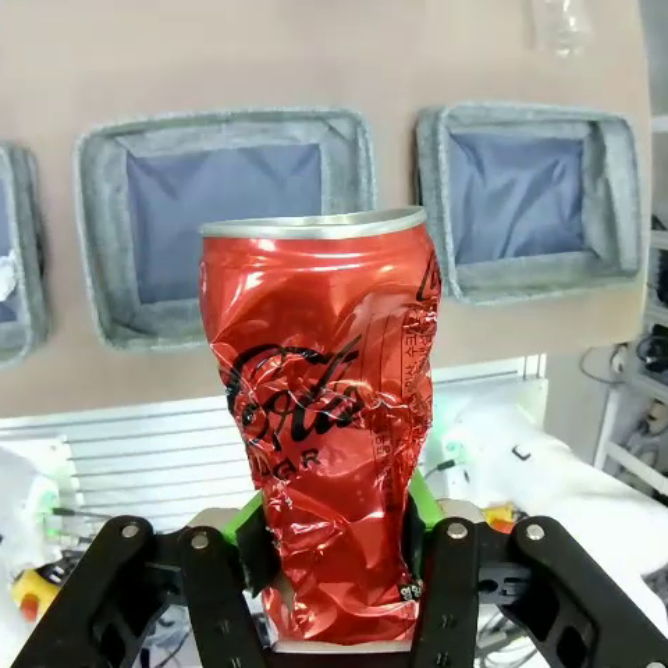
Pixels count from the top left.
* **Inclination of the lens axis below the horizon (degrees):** 69
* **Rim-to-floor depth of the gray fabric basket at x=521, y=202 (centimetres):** 7.5
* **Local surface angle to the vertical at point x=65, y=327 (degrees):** 90
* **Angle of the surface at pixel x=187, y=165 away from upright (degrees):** 87
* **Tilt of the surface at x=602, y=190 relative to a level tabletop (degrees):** 85
